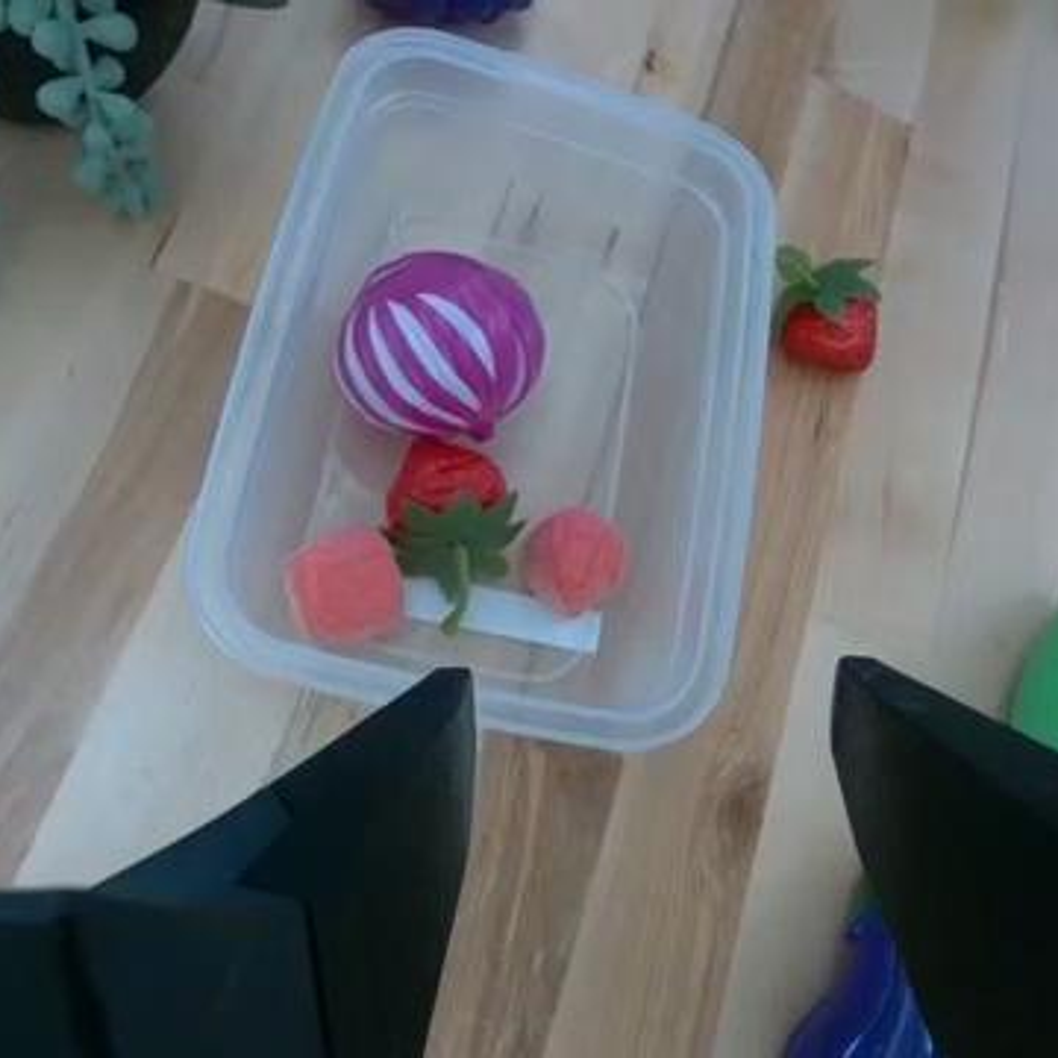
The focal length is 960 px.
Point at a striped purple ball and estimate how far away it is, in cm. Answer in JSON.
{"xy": [445, 336], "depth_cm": 22.5}
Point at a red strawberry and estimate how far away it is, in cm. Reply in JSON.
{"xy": [445, 471], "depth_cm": 23.8}
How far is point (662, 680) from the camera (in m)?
0.222
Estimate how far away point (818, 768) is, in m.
0.276
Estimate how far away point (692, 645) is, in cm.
22.1
